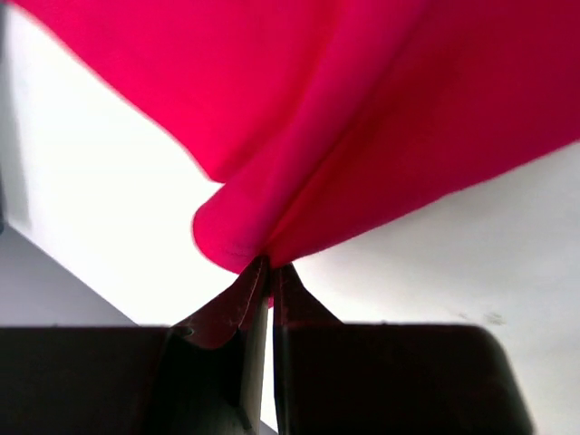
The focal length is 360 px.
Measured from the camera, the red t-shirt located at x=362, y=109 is 0.114 m away.
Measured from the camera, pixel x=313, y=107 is 0.118 m away.
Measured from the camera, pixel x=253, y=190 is 0.150 m away.
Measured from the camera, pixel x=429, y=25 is 0.093 m away.
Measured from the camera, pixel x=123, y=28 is 0.134 m away.
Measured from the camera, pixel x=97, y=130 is 0.185 m away.
